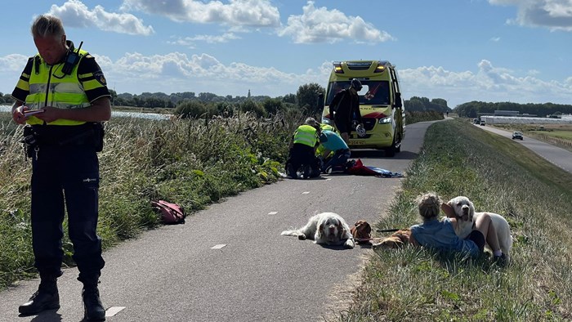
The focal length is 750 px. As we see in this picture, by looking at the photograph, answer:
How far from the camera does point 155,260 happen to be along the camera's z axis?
26.0ft

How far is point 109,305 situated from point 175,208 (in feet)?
14.9

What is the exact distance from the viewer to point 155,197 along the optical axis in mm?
11031

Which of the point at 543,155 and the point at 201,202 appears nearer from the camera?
the point at 201,202

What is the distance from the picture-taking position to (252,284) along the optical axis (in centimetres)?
677

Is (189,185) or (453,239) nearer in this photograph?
(453,239)

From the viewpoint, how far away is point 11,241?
24.7ft

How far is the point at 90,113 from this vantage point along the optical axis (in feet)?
17.9

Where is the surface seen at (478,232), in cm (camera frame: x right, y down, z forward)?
(200, 74, 776)

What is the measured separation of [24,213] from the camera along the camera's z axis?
8531mm

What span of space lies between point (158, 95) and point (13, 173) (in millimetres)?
33188

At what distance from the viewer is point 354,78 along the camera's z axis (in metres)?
23.3

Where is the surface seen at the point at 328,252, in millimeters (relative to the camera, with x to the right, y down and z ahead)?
(477, 1041, 8438)

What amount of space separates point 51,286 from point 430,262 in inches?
134

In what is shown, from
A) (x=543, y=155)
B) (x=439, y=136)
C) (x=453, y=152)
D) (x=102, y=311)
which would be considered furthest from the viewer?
(x=543, y=155)

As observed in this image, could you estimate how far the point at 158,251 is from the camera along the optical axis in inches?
332

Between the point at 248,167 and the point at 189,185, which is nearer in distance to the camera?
the point at 189,185

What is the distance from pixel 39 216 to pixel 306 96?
138ft

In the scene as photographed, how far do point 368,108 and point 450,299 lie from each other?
56.7 feet

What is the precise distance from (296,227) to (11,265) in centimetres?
400

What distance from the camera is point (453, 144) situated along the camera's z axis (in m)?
27.6

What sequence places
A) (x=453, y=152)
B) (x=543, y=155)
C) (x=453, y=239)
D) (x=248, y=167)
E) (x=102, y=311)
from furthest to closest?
(x=543, y=155)
(x=453, y=152)
(x=248, y=167)
(x=453, y=239)
(x=102, y=311)

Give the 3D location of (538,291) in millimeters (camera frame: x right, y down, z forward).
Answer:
(2130, 1101, 6297)
